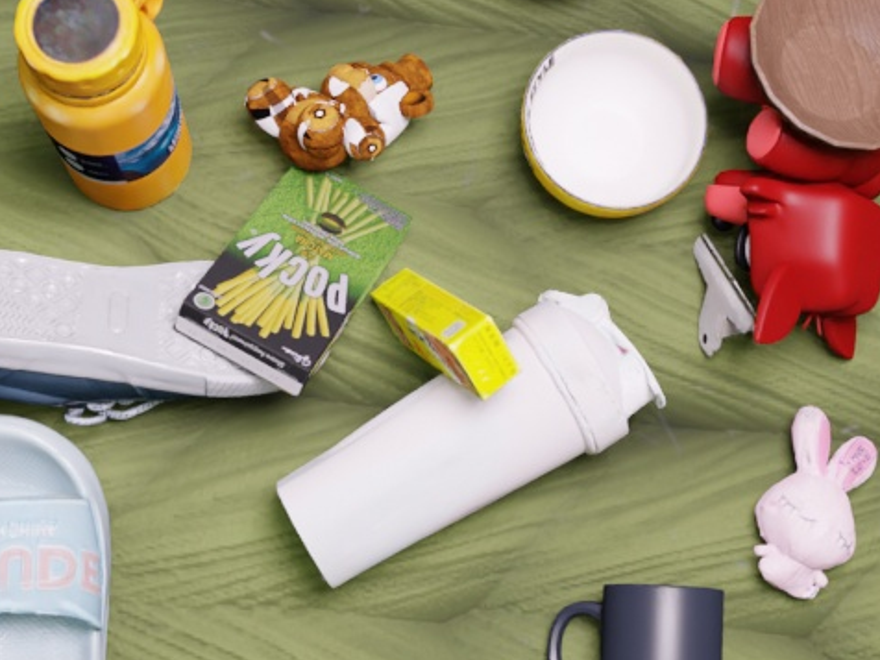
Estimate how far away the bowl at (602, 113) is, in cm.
107.3
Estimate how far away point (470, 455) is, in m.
0.948
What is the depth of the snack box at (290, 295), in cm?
100.2
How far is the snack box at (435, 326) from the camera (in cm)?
98.2
